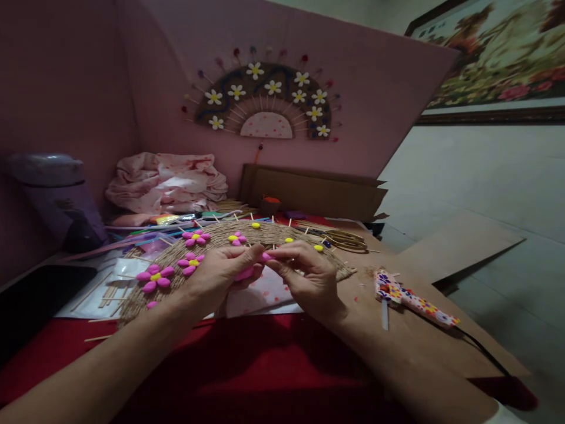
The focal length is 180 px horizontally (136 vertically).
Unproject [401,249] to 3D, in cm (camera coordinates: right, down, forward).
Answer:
(89.9, 38.1, 155.4)

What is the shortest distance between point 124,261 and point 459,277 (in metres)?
1.687

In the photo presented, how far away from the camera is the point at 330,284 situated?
0.221 meters

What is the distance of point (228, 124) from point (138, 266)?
49.4cm

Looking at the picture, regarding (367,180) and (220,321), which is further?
(367,180)

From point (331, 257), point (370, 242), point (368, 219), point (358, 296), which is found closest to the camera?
point (358, 296)

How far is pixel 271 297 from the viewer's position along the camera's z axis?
0.939 feet

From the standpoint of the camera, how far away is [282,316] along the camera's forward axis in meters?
0.279

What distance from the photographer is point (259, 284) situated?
291 millimetres

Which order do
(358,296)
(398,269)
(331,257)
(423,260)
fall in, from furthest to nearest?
(398,269), (423,260), (331,257), (358,296)

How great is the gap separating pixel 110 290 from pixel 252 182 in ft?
1.589

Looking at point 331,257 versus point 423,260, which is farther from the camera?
point 423,260

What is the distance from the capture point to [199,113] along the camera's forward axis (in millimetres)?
446

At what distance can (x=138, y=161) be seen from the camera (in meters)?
0.394

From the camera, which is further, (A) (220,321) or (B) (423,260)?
(B) (423,260)

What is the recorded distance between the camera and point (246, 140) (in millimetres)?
524

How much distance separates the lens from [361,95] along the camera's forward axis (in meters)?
0.513

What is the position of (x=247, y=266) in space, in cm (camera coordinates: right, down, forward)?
(-4.2, 8.5, 21.4)

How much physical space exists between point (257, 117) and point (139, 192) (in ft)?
1.299

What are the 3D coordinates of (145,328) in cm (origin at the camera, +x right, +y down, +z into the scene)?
(-12.6, 14.2, 15.2)

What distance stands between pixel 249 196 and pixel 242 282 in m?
0.448

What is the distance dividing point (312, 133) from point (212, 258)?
1.734ft

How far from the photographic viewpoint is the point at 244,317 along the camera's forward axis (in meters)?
0.254
